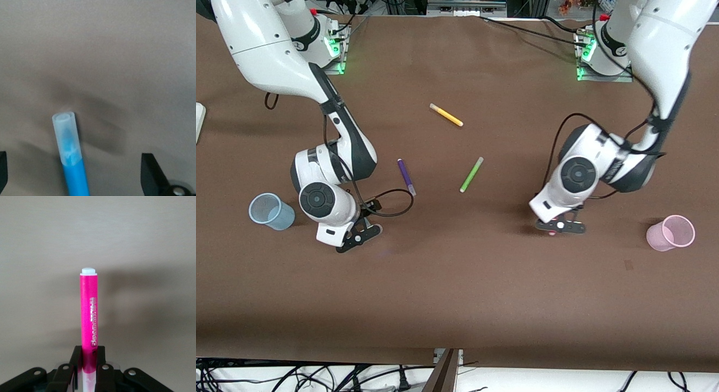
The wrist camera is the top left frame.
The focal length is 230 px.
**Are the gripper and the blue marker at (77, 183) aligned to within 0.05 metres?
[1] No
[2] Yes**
2

